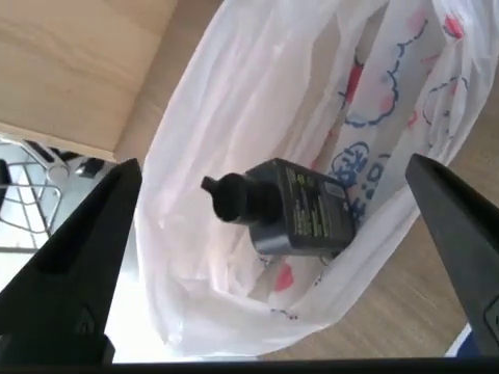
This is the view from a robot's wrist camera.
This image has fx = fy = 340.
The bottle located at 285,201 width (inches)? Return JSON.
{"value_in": 2.5}
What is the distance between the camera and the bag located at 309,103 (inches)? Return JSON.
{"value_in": 13.1}
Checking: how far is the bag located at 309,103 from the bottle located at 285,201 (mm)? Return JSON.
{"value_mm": 150}
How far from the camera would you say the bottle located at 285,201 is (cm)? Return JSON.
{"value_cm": 21.8}
